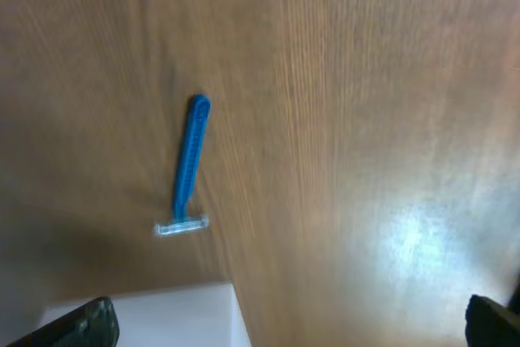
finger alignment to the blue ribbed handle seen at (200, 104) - Left by 5.6 centimeters and up by 2.8 centimeters.
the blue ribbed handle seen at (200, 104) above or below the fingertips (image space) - Above.
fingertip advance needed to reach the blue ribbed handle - 15.9 centimeters.
